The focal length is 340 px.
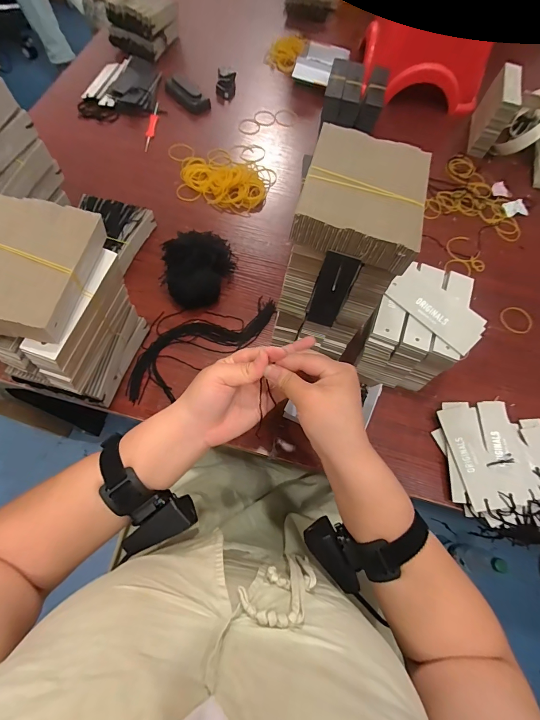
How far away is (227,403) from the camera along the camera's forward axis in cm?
33.3

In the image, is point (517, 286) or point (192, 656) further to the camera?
point (517, 286)

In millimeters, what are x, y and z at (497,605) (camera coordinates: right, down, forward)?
(703, 757, 1064)

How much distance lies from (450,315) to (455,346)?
40mm

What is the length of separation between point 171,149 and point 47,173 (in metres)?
0.257

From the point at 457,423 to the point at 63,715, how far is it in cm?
46.2

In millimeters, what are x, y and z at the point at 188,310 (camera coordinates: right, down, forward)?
(-124, -76, 526)

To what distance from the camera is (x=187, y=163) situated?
643mm

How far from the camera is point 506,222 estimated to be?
25.42 inches

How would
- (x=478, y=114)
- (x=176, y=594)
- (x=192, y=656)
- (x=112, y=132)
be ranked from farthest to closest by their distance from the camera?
(x=478, y=114), (x=112, y=132), (x=176, y=594), (x=192, y=656)

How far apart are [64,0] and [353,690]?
2444mm

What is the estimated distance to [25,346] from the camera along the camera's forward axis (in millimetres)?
304

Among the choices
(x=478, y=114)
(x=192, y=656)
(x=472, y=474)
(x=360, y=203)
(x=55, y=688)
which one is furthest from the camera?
(x=478, y=114)

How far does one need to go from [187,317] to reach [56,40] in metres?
1.923

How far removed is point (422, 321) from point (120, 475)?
1.209 feet

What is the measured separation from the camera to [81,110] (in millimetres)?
669

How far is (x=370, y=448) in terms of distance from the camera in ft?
0.979

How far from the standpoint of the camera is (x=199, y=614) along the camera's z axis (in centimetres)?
22.6

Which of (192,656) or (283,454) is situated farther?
(283,454)

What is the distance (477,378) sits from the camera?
521 mm

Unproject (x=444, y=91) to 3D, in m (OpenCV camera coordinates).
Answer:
(0.375, -0.575, 0.740)

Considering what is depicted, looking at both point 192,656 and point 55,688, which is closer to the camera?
point 55,688

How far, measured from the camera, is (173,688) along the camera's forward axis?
18.2 centimetres
